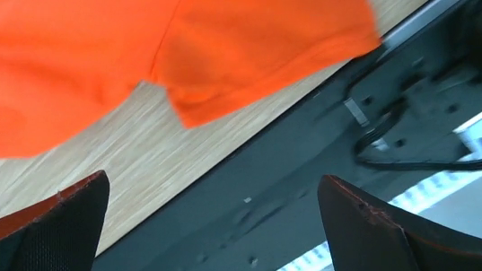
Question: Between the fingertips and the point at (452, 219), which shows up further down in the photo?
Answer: The point at (452, 219) is further down in the photo.

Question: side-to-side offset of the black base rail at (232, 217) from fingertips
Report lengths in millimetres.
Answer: About 11 mm right, I think.

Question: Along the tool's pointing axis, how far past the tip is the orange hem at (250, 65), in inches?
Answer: 4.6 in.

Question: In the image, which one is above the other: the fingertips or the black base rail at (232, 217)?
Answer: In the image, the fingertips are above the black base rail at (232, 217).

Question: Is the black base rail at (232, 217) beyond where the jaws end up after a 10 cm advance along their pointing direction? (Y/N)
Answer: N.

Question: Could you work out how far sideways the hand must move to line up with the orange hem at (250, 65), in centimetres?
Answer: Looks like 2.3 cm right.

